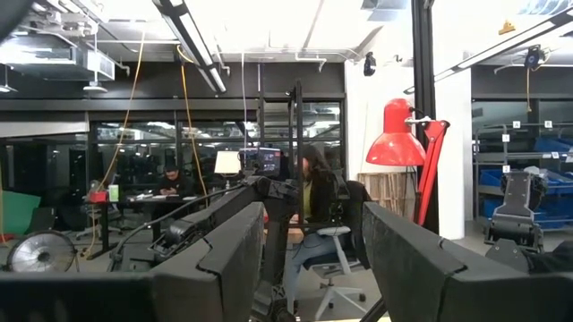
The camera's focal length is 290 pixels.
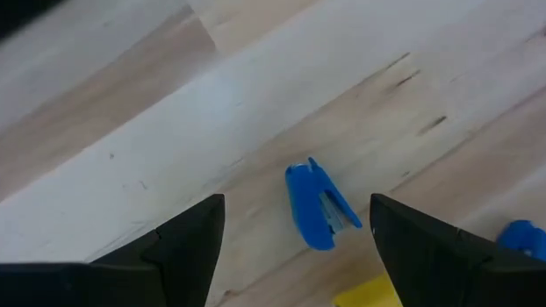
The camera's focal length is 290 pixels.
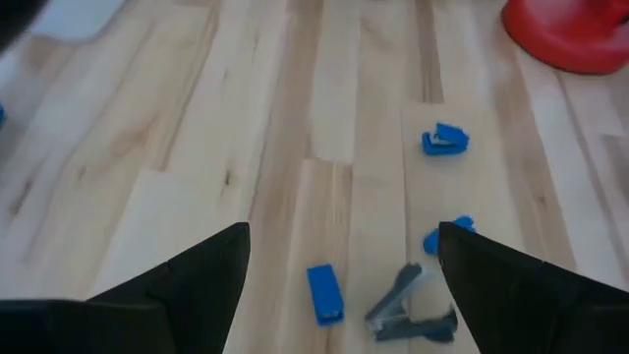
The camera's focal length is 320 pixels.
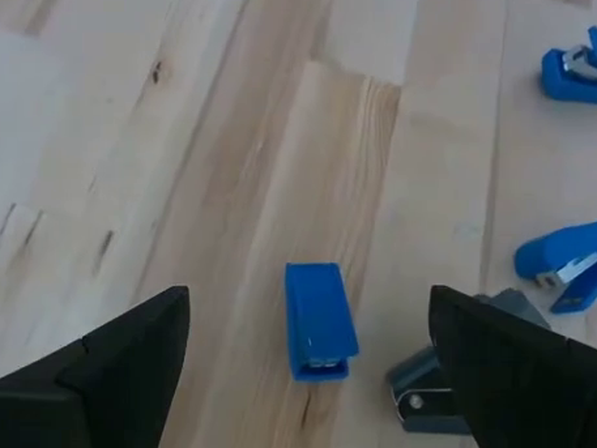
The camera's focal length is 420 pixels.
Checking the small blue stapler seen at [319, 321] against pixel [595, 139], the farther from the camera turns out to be pixel [595, 139].
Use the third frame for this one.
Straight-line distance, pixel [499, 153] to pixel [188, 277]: 0.3 m.
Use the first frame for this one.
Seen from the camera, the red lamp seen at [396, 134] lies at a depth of 0.6 m.
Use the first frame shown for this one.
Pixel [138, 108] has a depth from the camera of 5.0 m.
